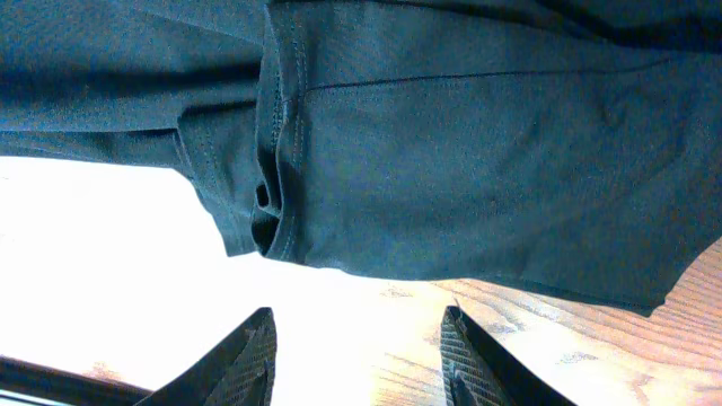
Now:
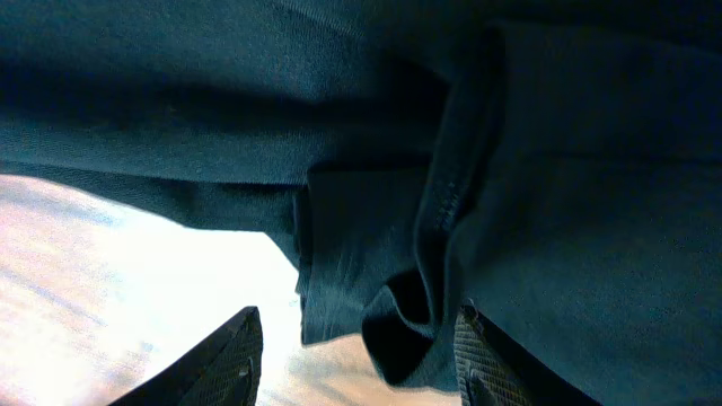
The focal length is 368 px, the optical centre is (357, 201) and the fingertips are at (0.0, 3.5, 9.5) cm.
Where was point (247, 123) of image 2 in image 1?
[136, 89]
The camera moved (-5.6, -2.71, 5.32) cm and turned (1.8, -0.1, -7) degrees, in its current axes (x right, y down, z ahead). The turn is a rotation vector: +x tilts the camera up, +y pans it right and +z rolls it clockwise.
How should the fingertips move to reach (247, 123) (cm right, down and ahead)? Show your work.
Match in image 1: (136, 89)
Lens distortion: small
Corrected for the turn = (136, 89) rotated by (-1.8, 0.1, 7) degrees = (154, 76)
Disparity in x = 154 - 247 = -93 px
Pixels from centre = 154 - 357 = -203 px
Depth = (focal length * move right - pixels from centre * move ahead) / disparity = (368 * (-5.6) - (-203) * 5.32) / (-93) = (-2060.8 - (-1079.96)) / (-93) = -980.84 / (-93) = 10.5 cm
Right of the camera = (x - centre x) * depth / focal length = (247 - 357) * 10.5 / 368 = -3.1 cm
Down from the camera = (y - centre y) * depth / focal length = (123 - 201) * 10.5 / 368 = -2.2 cm
Offset = (right, down, depth) - fingertips = (-3.1, -2.2, 10.5) - (0.0, 3.5, 9.5) = (-3.1, -5.7, 1.0) cm
Would closing now pinch that exact spot? no
